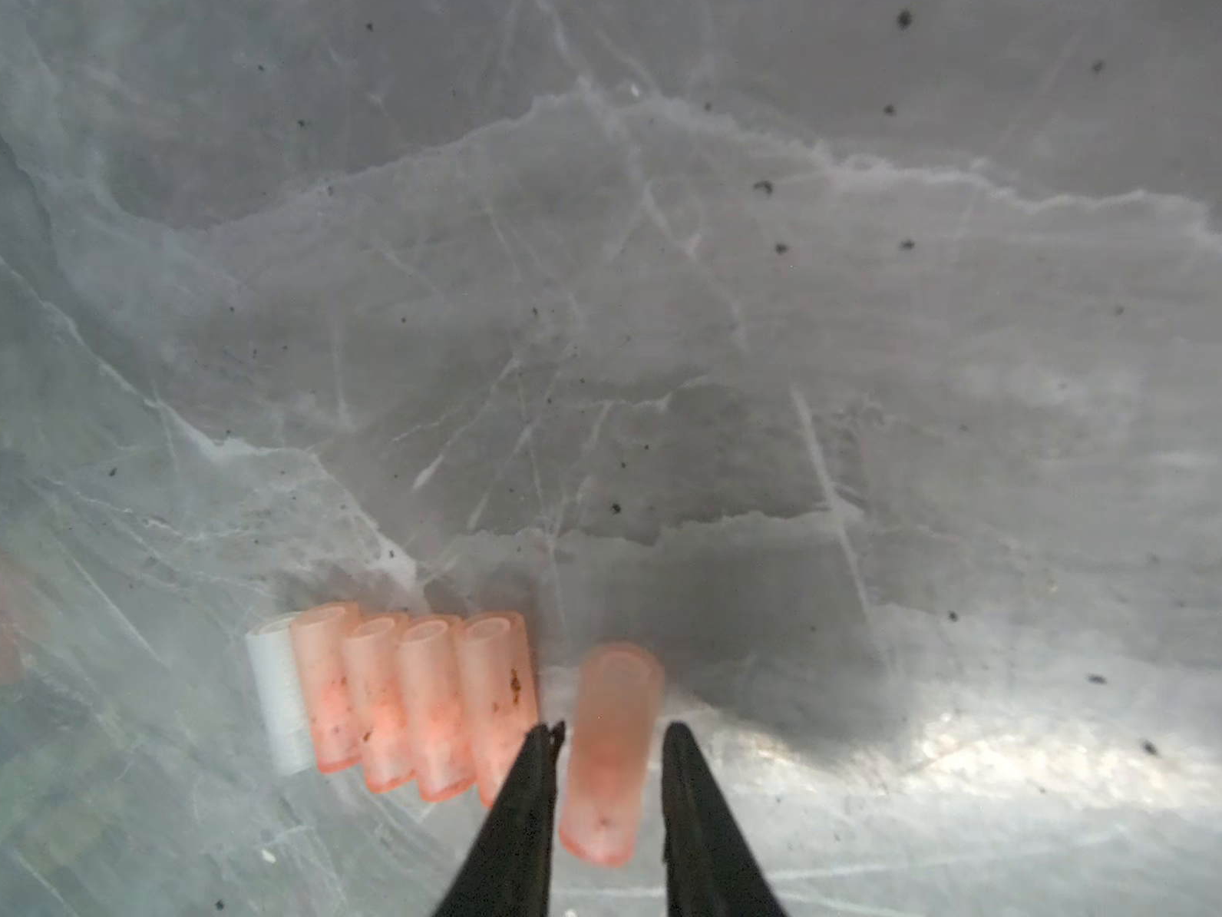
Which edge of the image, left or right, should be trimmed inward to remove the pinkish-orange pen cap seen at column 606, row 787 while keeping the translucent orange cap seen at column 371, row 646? right
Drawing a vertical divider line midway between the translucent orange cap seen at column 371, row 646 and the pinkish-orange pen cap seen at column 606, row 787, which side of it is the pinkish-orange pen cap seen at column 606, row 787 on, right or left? right
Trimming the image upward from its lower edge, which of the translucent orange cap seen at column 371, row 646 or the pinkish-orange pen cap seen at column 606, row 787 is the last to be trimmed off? the translucent orange cap
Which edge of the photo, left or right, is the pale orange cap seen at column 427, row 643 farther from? right
